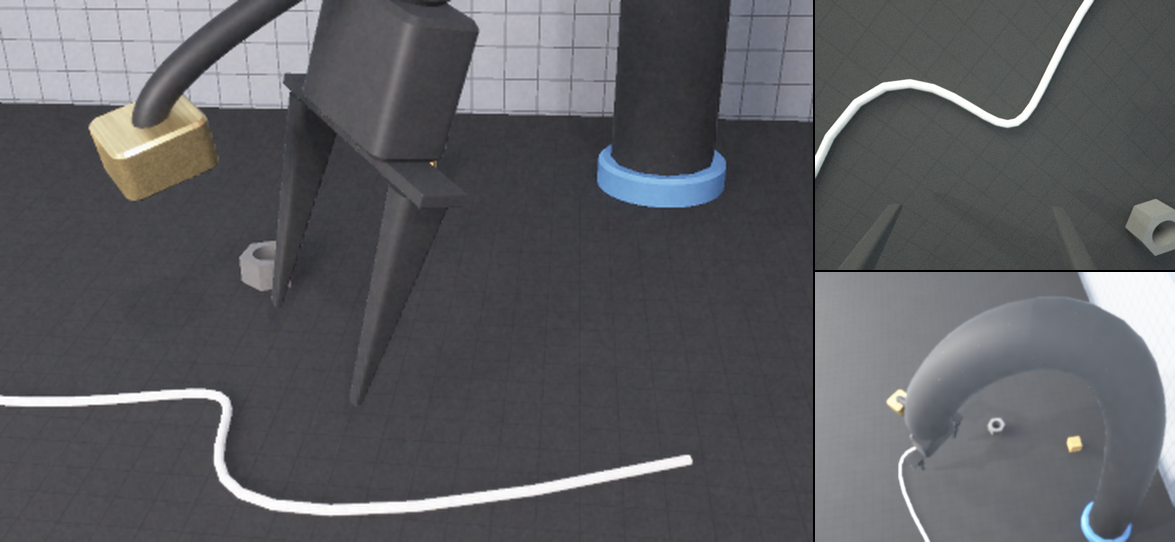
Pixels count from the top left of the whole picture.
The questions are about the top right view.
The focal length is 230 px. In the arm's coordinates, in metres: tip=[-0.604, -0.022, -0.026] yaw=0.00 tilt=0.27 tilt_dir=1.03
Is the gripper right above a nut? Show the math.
Nut: pixel (1147, 223)
Spot straight below the gripper: (973, 185)
Error right in the image ≈ 0.121 m
Error up in the image ≈ -0.027 m
Image right, in the arm's axes = (cos(yaw), sin(yaw)) = (cos(0.00), sin(0.00)) = (1.000, 0.000)
Image up, in the arm's axes = (-sin(yaw), cos(yaw)) = (0.000, 1.000)
Move = error right * image right + error up * image up = 0.121 * (1.000, 0.000) + (-0.027) * (0.000, 1.000) = (0.121, -0.027) m
Target = tip + move = (-0.604, -0.022) + (0.121, -0.027) = (-0.483, -0.049) m
Distance to move = sqrt(0.121^2 + (-0.027)^2) = 0.124 m
Lined up (within 0.02 m)? 0.124 >= 0.02, so no
